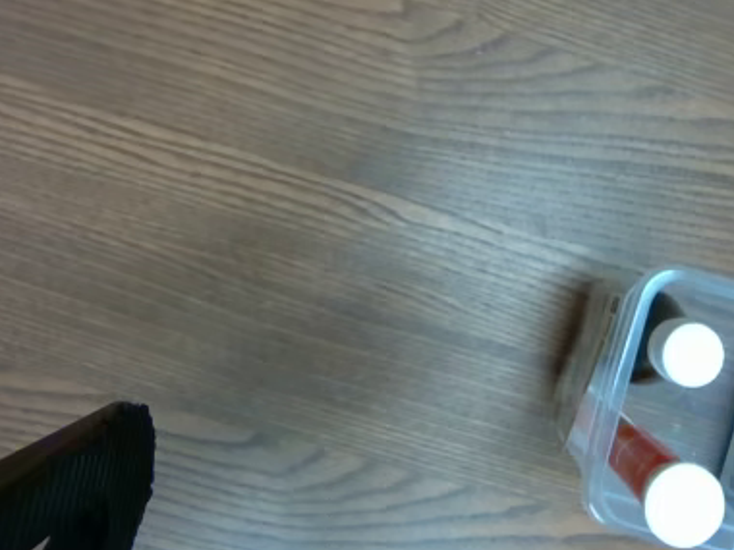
the white cap at (686,504) offset left or right of the fingertips ... 0.100 m to the right
the white cap at (686,504) along-axis offset from the gripper tips ... 0.112 m
